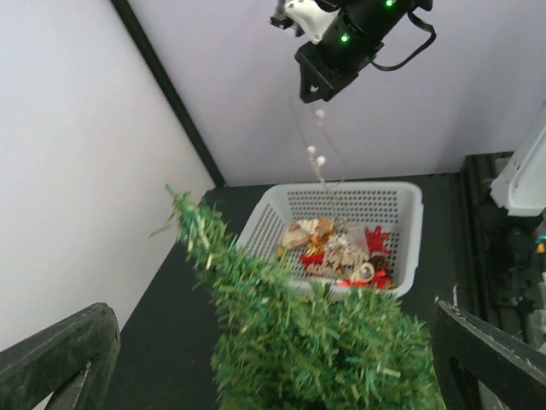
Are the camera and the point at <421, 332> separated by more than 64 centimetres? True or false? False
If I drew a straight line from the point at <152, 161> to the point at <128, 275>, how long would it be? 29.5 centimetres
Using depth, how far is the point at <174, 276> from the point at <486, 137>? 82.8 centimetres
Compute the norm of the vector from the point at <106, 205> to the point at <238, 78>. 44.4 centimetres
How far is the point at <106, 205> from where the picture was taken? 75.5 centimetres
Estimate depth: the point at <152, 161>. 88.0 centimetres
